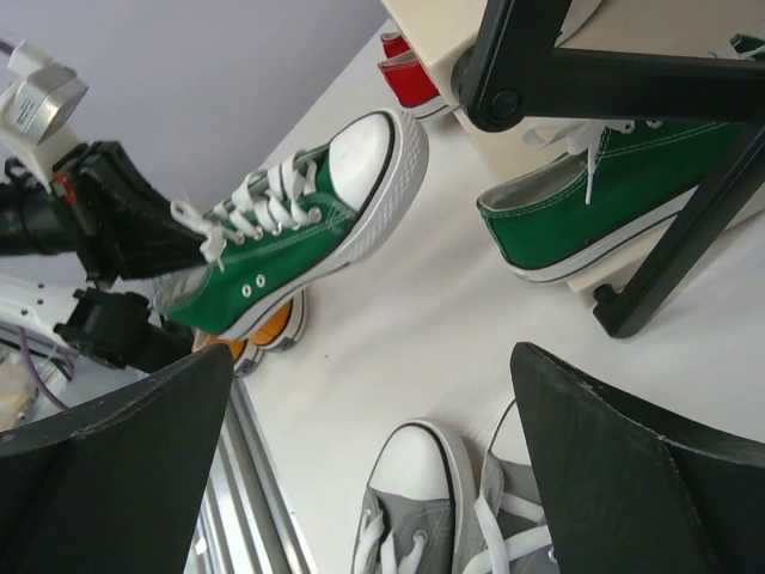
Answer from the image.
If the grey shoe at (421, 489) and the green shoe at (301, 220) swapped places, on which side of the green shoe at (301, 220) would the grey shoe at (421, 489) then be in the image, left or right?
left
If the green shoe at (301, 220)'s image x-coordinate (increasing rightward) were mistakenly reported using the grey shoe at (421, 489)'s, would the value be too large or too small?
too large
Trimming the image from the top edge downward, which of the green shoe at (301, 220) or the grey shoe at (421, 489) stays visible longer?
the grey shoe
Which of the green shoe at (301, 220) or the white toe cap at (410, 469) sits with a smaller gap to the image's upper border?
the green shoe
